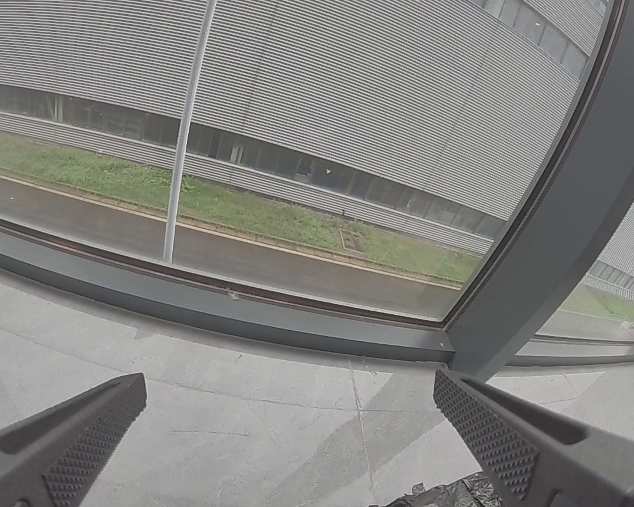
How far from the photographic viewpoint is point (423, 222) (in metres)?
0.577

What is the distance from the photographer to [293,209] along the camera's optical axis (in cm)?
53.2

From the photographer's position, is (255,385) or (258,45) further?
(255,385)

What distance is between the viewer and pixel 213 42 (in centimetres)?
36.7

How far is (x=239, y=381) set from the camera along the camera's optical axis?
0.485m

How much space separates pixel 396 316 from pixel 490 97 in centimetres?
47.9

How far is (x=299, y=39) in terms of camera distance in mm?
380

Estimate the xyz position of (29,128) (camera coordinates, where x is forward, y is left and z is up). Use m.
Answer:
(0.374, 0.499, 0.210)

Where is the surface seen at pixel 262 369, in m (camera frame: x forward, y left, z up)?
(0.519, 0.093, -0.203)

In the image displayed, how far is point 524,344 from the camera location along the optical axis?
558mm

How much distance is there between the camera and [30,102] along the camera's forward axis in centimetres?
35.1

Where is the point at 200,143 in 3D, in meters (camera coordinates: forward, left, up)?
(0.448, 0.183, 0.173)

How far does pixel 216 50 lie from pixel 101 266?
1.395 ft

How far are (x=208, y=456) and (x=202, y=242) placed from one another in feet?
1.165

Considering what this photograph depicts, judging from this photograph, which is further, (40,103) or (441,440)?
(441,440)

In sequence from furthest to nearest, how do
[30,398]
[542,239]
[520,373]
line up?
[520,373], [542,239], [30,398]

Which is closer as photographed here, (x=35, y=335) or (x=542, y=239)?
(x=35, y=335)

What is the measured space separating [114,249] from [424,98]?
0.618 metres

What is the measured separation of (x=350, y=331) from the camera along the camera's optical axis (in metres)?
0.606

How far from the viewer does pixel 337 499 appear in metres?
0.385

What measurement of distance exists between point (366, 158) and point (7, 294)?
68.3 cm

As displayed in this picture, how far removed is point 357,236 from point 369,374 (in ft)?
0.895

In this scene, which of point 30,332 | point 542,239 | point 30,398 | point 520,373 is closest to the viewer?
point 30,398
